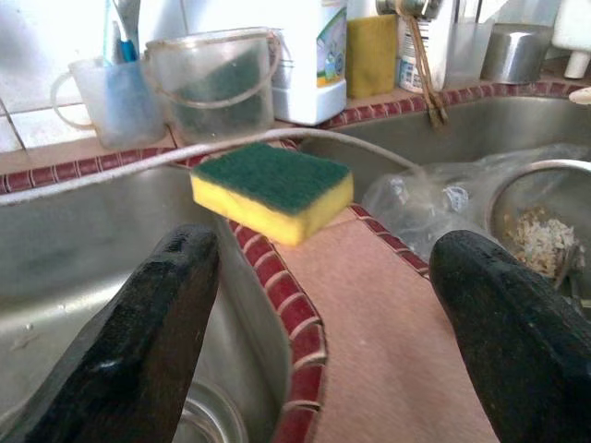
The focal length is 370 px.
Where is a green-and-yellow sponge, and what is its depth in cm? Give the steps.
Location: (273, 187)
Opposite edges: (192, 171), (341, 211)
Apparent size = √((341 - 192)² + (211 - 171)²) = 154 px
True size ≈ 10.9 cm
Distance from the camera = focal length · true size / apparent size = 370 · 10.9 / 154 = 26.2 cm
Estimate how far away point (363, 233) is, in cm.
23.6
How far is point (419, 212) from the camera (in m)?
0.422
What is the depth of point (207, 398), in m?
0.292
